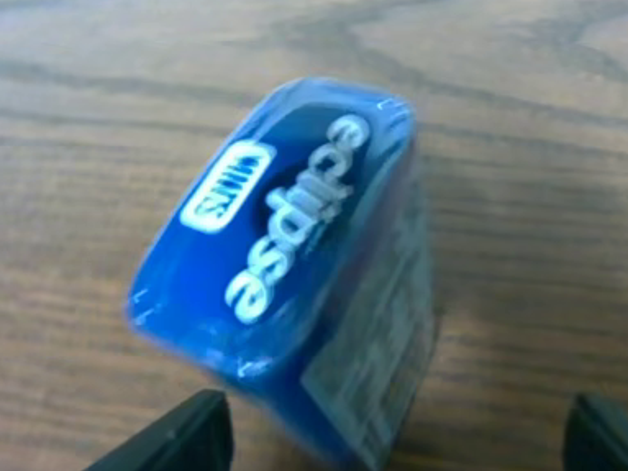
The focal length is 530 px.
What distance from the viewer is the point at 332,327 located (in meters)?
0.066

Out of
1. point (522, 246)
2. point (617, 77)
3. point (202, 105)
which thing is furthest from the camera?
point (202, 105)

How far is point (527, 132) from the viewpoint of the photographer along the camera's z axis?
159 millimetres

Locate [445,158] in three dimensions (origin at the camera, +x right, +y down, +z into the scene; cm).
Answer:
(4.0, -2.4, 16.0)

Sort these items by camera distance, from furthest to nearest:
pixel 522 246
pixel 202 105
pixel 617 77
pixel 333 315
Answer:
pixel 202 105, pixel 617 77, pixel 522 246, pixel 333 315

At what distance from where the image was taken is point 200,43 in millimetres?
217

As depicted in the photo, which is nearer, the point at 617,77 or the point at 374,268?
the point at 374,268

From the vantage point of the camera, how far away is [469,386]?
12.0 cm

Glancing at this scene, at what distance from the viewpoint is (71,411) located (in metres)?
0.141

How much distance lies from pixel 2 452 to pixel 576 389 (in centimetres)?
13.6

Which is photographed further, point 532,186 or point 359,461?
point 532,186

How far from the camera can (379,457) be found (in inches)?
4.23

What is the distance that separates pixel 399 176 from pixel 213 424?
53mm

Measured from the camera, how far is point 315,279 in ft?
0.201

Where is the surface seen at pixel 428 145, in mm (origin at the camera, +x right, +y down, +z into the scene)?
(36, -28, 164)

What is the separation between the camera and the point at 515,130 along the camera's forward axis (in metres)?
0.160

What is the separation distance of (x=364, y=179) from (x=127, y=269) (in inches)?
4.45

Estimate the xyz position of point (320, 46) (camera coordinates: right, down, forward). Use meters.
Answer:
(0.003, -0.071, 0.202)

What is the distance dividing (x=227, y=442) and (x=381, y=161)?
62mm

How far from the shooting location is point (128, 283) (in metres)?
0.159

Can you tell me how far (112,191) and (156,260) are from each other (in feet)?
0.412

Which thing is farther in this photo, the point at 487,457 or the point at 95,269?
the point at 95,269

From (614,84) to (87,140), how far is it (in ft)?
0.589
